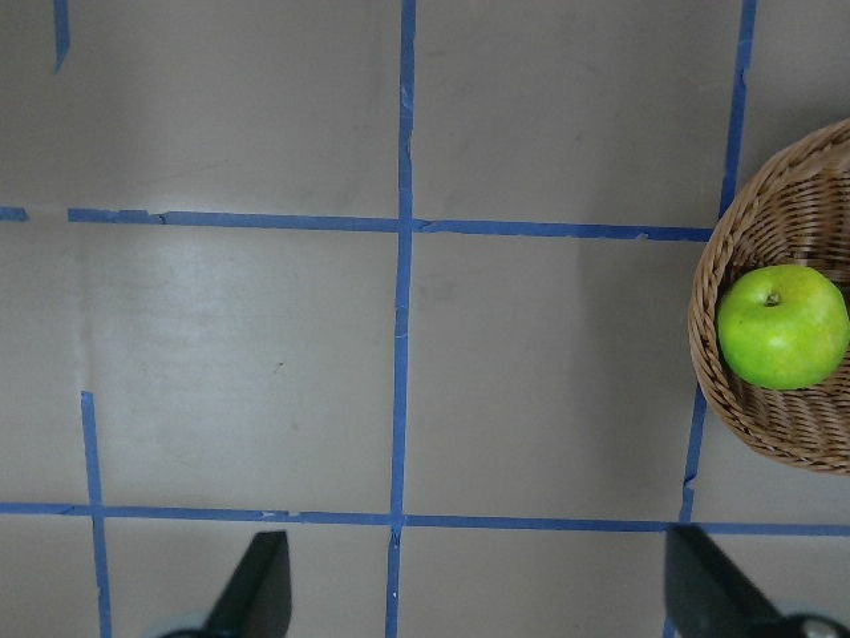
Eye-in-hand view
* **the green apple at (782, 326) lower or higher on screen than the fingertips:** higher
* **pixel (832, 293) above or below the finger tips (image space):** above
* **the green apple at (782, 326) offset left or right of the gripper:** 22 cm right
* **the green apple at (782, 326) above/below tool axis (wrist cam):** 3 cm up
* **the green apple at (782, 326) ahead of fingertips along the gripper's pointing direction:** 24 cm
